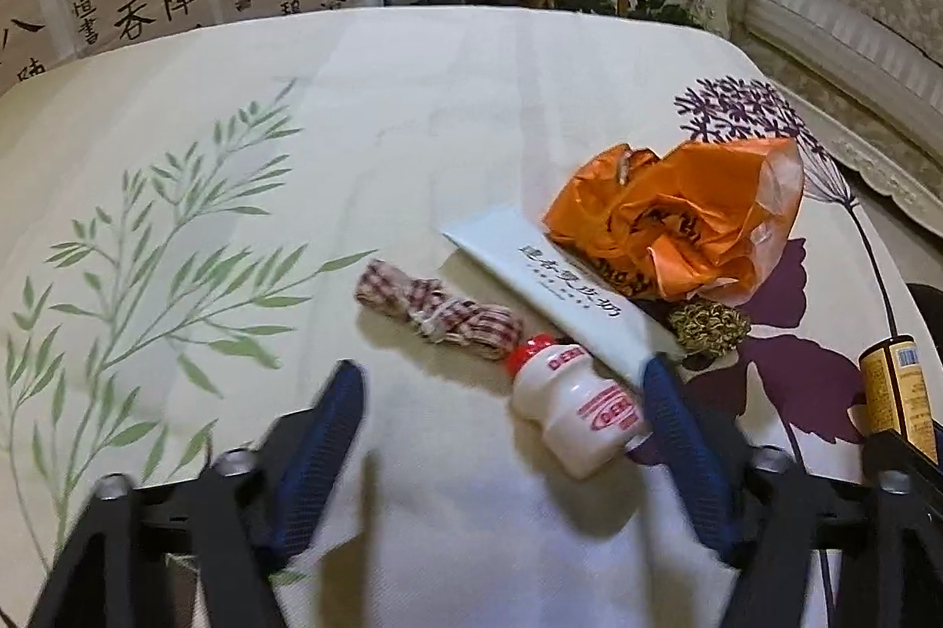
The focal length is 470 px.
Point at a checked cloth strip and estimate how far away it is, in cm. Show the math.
Position in the image: (433, 307)
Edges: (427, 340), (447, 289)
Span in the image = √((447 − 427)² + (340 − 289)²) = 55 px
Real span ≈ 1.7 cm
Depth = focal length × real span / span in the image = 470 × 1.7 / 55 = 14.5 cm
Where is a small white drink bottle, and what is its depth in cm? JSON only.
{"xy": [571, 409], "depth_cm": 11.3}
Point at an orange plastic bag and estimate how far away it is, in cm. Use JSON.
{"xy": [681, 214], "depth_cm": 14.0}
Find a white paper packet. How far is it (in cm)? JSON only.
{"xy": [558, 284], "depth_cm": 15.0}
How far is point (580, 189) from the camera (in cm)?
15.9
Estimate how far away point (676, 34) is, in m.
0.33
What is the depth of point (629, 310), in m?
0.15
